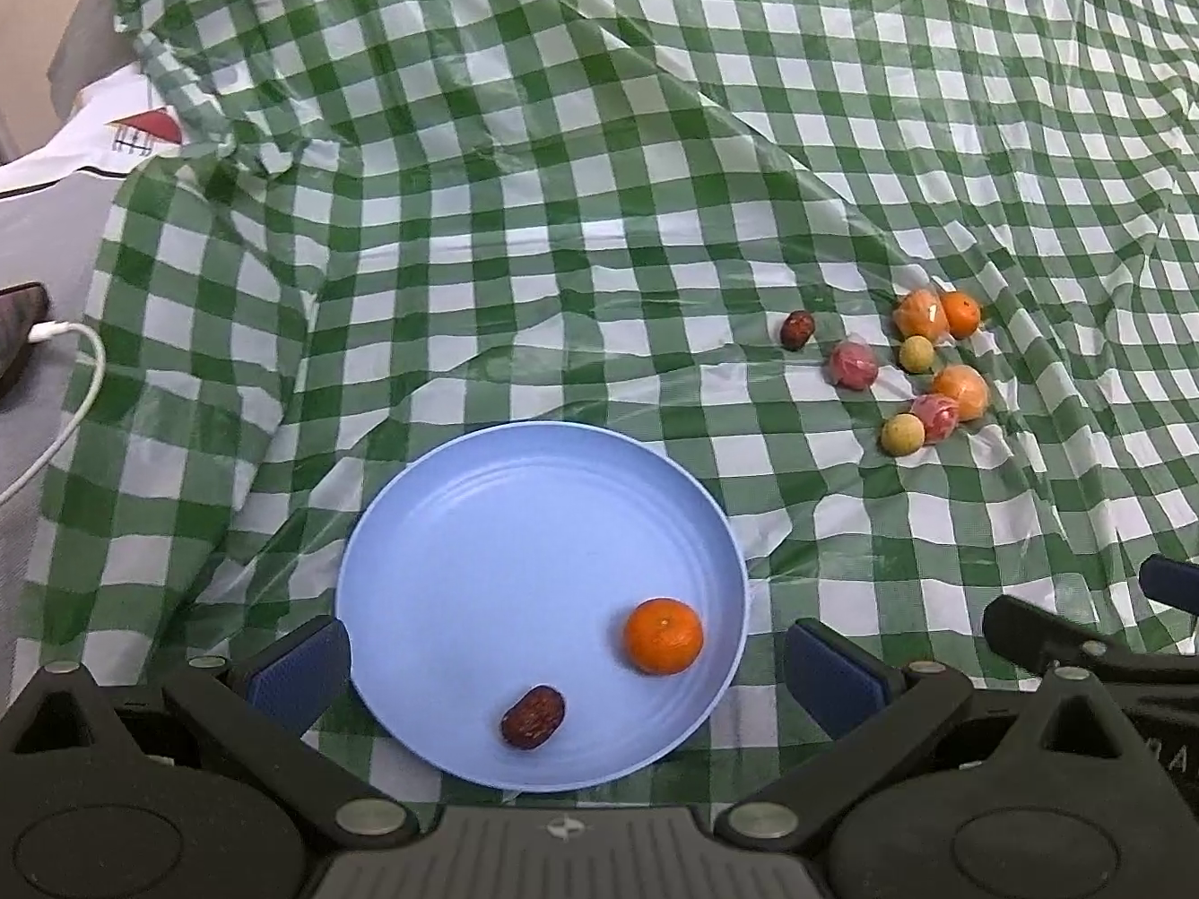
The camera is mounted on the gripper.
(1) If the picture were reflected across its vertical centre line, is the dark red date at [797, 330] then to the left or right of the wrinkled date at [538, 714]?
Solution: left
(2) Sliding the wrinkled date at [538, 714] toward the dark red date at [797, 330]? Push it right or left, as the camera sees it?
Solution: right
